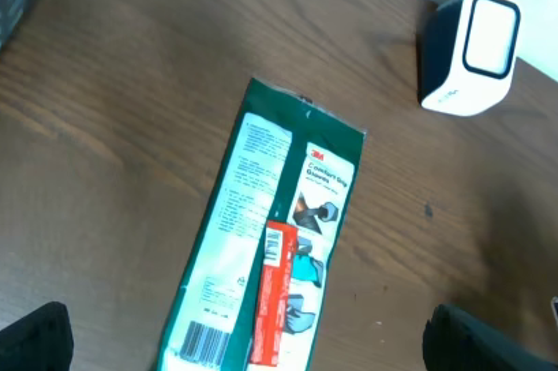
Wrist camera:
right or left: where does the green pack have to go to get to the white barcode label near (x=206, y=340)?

Left

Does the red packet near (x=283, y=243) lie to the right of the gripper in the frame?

Yes

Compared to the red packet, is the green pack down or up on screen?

Up

